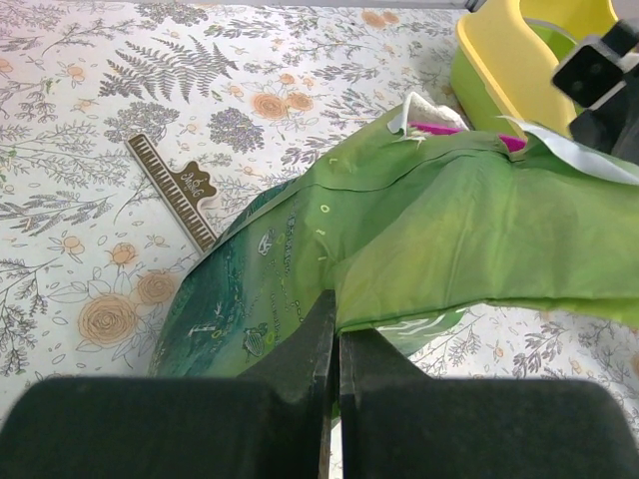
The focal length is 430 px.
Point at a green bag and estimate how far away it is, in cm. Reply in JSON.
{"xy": [435, 225], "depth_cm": 11.3}
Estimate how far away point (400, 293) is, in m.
0.104
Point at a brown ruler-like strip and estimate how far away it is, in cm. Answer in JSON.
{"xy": [183, 187], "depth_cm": 38.1}
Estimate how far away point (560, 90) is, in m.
0.353
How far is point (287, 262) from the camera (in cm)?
16.7
